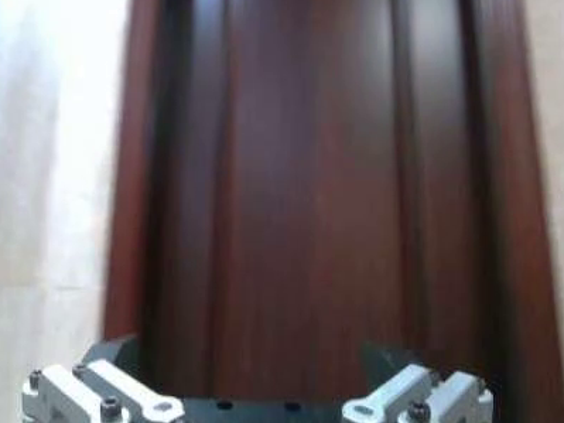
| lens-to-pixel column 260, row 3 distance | 44.8 inches |
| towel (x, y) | Not found |
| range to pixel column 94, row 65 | 40.9 inches |
